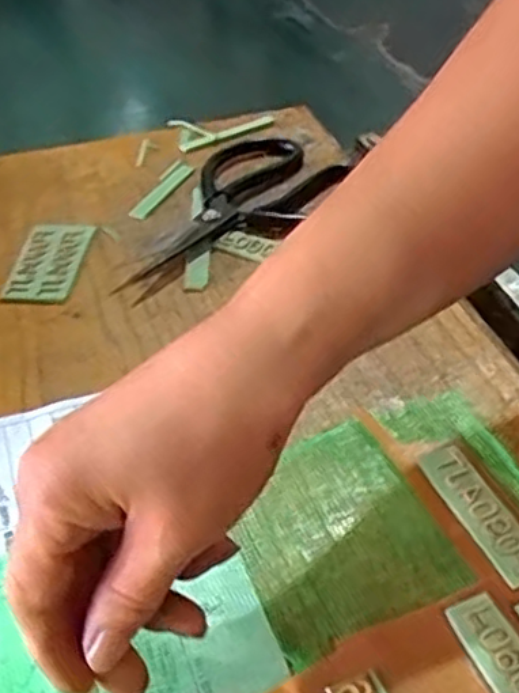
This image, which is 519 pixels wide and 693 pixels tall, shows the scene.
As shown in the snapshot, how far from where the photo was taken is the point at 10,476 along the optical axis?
1.195ft

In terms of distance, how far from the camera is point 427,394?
1.312 feet

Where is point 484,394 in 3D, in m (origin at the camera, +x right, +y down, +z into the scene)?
(0.112, 0.024, 0.400)

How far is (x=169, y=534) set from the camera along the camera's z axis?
231mm

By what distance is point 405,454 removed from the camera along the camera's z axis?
37.1 centimetres

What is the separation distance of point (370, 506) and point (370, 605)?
0.050m

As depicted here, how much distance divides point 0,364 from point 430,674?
265 mm

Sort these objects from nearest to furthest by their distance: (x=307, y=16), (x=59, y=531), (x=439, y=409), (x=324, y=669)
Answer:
(x=59, y=531) → (x=324, y=669) → (x=439, y=409) → (x=307, y=16)

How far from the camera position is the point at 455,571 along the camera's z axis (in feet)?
1.071

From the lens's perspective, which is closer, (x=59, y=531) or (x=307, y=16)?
(x=59, y=531)

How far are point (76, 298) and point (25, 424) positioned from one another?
3.93 inches

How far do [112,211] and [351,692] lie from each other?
35.7 cm

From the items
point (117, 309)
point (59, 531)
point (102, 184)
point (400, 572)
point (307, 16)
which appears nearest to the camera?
point (59, 531)

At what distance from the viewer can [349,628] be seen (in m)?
0.306

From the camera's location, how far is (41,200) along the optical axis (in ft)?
1.819

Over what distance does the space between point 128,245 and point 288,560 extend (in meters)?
0.249

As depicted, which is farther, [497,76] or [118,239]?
[118,239]

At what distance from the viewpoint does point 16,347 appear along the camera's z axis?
0.434 m

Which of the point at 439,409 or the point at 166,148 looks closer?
the point at 439,409

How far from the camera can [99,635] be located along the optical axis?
0.811 feet

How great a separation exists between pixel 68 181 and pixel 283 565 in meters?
0.351

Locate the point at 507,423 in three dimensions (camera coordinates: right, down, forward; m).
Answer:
(0.119, 0.037, 0.386)

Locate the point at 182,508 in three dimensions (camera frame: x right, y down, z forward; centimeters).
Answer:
(-2.2, 4.7, 23.0)
